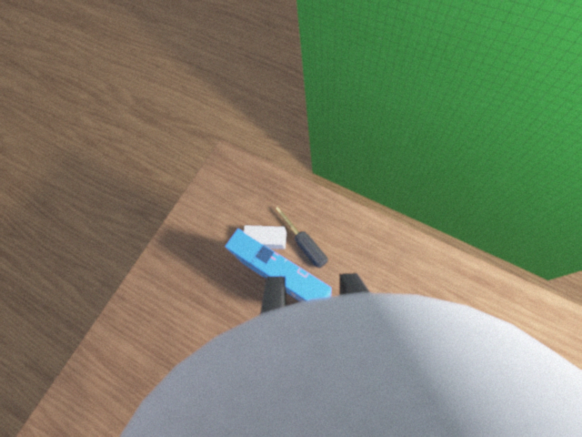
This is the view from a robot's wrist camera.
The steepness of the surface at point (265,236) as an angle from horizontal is 0 degrees.
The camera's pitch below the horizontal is 70 degrees.
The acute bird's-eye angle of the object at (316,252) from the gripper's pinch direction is 54 degrees.
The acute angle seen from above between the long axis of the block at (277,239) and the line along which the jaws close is 6 degrees.
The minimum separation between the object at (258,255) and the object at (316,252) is 2.8 cm.
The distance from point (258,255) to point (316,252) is 11.9 cm.
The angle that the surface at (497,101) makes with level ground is 90 degrees.
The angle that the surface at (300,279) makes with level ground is 0 degrees.
